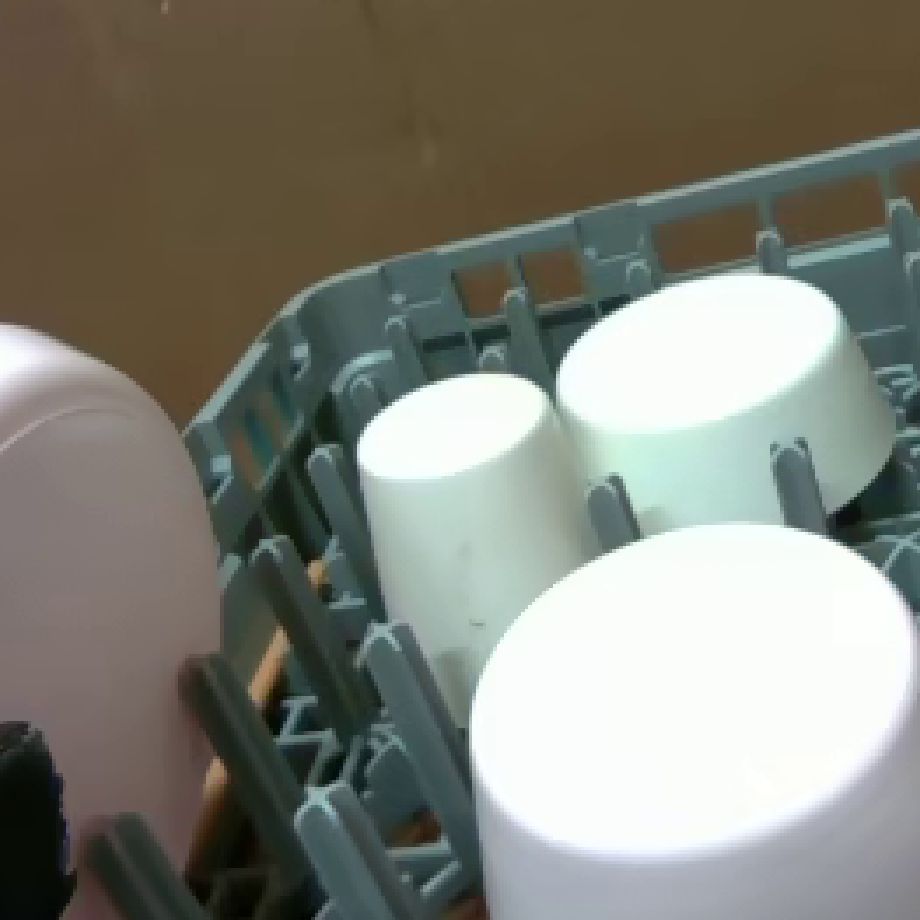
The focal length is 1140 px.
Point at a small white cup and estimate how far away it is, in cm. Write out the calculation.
Position in the image: (473, 484)
Opposite edges: (378, 568), (586, 520)
Apparent size = sqrt((586 - 378)^2 + (568 - 520)^2) = 213 px
Physical size: about 6.0 cm
Distance = focal length * physical size / apparent size = 1140 * 6.0 / 213 = 32.1 cm
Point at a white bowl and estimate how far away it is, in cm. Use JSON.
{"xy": [729, 757], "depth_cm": 21.1}
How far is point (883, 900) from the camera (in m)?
0.20
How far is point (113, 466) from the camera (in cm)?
25.0
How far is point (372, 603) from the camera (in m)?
0.42
